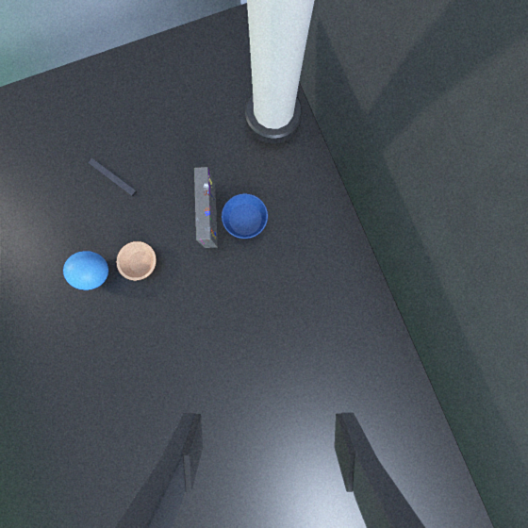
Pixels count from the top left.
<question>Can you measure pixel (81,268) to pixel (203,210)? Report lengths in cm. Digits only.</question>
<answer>18.0</answer>
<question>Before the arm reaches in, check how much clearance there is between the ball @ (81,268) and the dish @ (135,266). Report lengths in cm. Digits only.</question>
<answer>1.2</answer>
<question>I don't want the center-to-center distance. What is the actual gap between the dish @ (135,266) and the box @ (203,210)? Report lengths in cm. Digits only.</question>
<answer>7.1</answer>
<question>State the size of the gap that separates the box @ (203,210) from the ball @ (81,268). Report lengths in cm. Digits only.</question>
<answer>13.9</answer>
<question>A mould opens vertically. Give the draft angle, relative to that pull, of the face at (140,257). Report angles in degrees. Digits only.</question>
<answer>90</answer>
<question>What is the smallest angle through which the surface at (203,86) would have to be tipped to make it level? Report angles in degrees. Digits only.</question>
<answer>0</answer>
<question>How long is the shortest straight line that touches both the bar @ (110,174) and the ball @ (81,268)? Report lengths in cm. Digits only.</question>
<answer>10.2</answer>
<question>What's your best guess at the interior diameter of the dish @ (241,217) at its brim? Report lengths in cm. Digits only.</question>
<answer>6.5</answer>
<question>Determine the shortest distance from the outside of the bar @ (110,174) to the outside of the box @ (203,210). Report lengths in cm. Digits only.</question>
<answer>10.3</answer>
